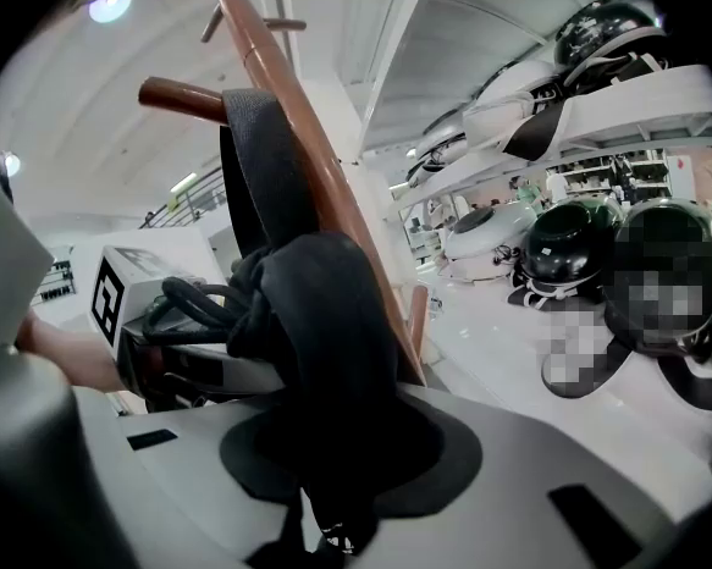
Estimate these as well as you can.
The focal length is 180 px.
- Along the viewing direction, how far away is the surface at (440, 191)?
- 56.8 cm
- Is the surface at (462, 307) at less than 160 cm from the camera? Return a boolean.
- true
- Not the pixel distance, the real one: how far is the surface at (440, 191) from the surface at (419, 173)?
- 9.1 cm
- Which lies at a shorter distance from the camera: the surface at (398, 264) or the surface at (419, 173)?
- the surface at (419, 173)
